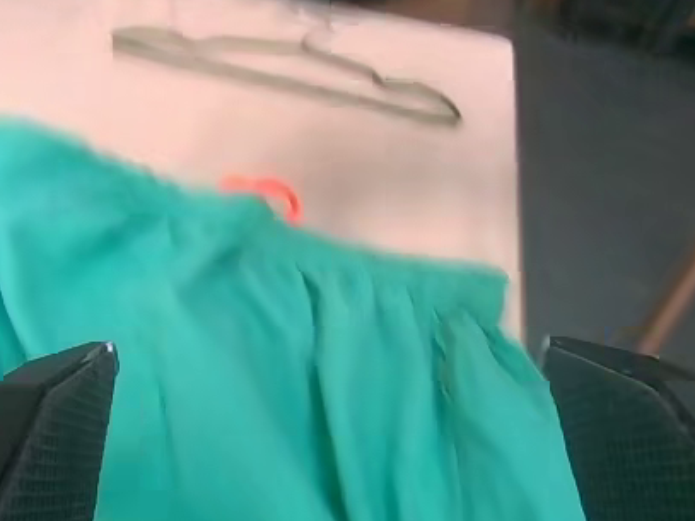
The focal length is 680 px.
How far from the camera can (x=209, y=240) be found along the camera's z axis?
0.943ft

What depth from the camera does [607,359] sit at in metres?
0.092

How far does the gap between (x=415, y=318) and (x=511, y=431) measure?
0.064m

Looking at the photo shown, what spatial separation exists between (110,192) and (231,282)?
0.075 m

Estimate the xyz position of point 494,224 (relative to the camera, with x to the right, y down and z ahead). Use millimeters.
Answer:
(85, -20, 406)

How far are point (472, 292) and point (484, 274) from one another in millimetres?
14

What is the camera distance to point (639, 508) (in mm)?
81

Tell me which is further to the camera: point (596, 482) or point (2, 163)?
point (2, 163)

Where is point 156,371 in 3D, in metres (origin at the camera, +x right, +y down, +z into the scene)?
(-0.070, 0.041, 0.239)

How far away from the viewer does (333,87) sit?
1.749ft

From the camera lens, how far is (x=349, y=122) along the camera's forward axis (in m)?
0.491

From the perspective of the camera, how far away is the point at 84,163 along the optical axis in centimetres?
31.0

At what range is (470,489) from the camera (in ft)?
0.726

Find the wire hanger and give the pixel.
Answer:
[294, 60]

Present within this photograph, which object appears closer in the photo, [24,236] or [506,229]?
[24,236]

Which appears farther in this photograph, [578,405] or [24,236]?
[24,236]

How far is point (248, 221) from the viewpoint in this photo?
0.981 feet

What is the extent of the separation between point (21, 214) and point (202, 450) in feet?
0.466
